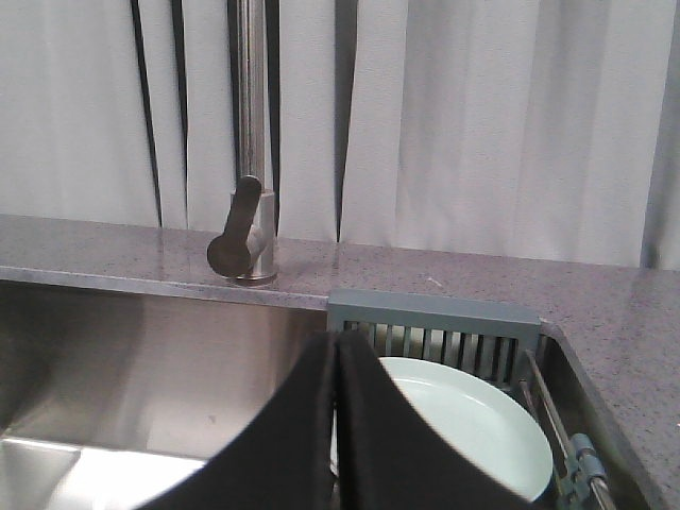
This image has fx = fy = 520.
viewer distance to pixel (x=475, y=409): 17.5 inches
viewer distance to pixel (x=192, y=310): 20.4 inches
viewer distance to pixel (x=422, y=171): 24.9 inches
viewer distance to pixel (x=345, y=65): 23.9 inches
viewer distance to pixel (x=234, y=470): 2.6 inches
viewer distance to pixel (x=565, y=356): 16.8 inches
